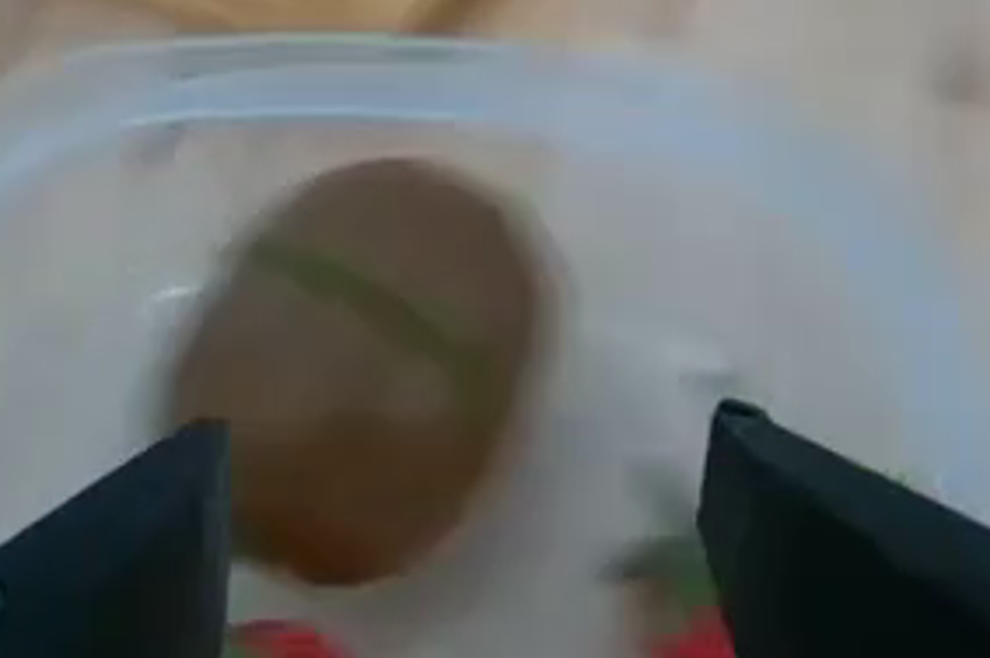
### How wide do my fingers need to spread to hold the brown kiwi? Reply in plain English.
My estimate is 4.5 cm.

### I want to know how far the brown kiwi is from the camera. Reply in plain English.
I'd say 14.9 cm.

